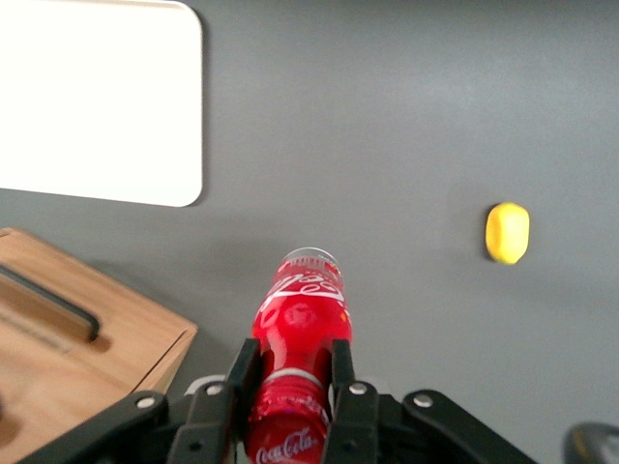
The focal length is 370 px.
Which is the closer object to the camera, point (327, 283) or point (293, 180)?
point (327, 283)

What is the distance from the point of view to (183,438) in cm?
8.1

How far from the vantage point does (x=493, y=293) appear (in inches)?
21.68

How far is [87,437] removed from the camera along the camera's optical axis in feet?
0.290

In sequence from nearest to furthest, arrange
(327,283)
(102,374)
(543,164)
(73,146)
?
(327,283) < (102,374) < (543,164) < (73,146)

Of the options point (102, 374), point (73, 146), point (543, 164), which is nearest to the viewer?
point (102, 374)

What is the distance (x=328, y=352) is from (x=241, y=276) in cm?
44.3

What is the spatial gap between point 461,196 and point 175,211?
16.17 inches

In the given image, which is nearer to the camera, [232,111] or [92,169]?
[232,111]

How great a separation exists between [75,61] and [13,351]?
14.71 inches

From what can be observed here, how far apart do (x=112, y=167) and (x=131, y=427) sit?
0.525 metres

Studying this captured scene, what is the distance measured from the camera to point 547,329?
22.08 inches

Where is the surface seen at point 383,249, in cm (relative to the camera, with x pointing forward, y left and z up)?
(54.4, -10.1, -2.5)

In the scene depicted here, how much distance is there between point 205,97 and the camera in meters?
0.500

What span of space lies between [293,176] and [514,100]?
0.304 m

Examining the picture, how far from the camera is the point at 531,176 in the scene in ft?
1.640

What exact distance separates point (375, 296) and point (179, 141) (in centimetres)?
36.2

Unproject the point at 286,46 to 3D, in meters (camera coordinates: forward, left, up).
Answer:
(0.476, 0.035, 0.239)

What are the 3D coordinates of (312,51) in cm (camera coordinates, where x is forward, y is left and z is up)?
(47.5, 0.1, 23.2)

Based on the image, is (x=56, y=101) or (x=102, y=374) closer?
(x=102, y=374)

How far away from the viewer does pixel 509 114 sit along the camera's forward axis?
18.91 inches

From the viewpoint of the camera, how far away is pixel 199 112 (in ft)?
1.658

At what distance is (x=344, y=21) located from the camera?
0.463 meters
